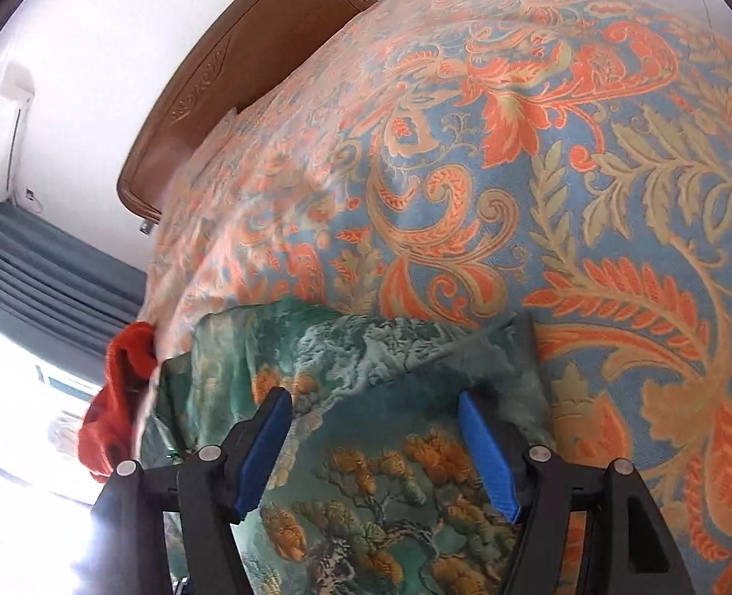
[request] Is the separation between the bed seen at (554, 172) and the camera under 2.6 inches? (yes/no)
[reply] No
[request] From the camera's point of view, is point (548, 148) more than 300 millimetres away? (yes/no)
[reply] No
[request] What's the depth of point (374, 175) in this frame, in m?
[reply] 0.193 metres
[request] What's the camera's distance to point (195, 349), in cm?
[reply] 26.1 centimetres
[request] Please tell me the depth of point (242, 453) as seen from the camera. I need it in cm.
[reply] 7.3 centimetres
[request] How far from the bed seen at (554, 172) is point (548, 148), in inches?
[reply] 0.6 inches
